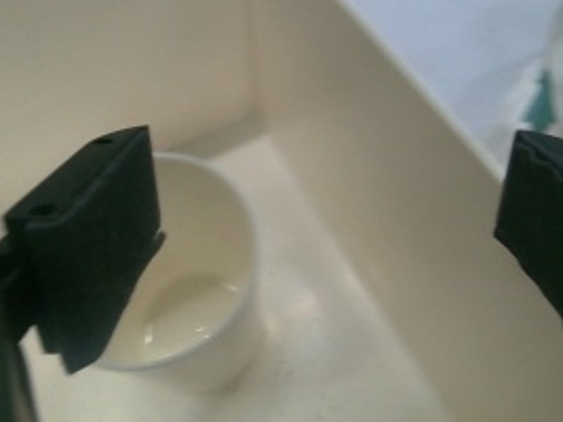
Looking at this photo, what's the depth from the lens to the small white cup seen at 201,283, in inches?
9.5

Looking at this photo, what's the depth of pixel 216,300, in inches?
9.4

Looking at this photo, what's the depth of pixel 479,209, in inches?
5.4

